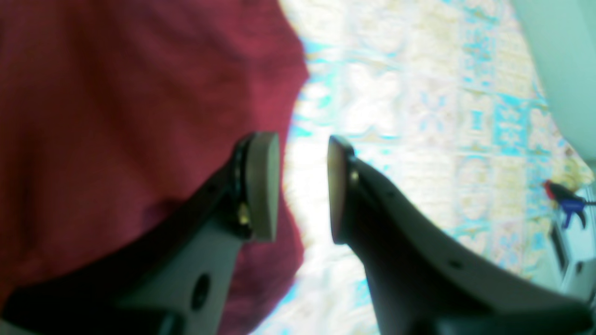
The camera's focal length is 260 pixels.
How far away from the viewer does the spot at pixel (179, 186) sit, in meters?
Looks like 0.162 m.
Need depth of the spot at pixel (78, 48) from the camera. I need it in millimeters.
Roughly 141 mm from the viewpoint.
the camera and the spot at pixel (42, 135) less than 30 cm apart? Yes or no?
yes
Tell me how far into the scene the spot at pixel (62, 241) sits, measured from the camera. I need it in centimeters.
Looks like 13.5 cm.
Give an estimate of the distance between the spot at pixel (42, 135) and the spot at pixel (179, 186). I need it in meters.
Straight line: 0.073 m.
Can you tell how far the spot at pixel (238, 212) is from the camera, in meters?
About 0.087 m.
